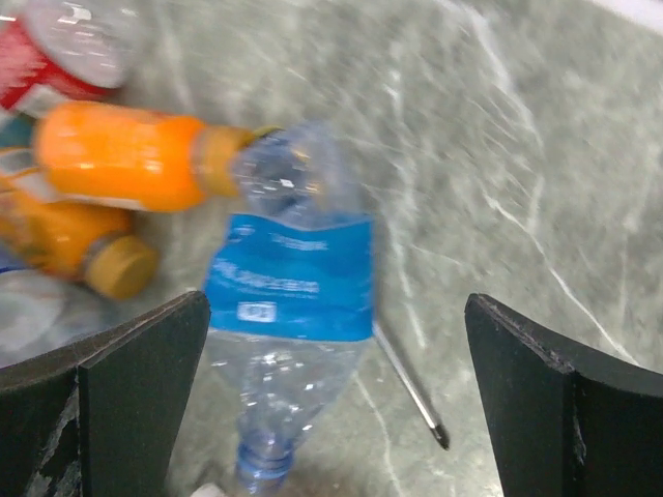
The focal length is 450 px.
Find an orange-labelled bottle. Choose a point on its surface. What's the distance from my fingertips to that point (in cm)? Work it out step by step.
Where the fingertips would meet: pixel (336, 303), depth ≈ 14.9 cm
Orange-labelled bottle: pixel (140, 159), depth ≈ 23.9 cm
Ahead = object depth − fingertip depth = 23.9 − 14.9 = 9.0 cm
Right of the fingertips ≈ -10.8 cm
Down from the fingertips ≈ -6.5 cm
Distance = √(ahead² + right² + down²) = √(9.0² + (-10.8)² + (-6.5)²) = 15.5 cm
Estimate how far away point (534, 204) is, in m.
0.23
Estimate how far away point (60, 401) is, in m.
0.08
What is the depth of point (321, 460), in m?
0.27
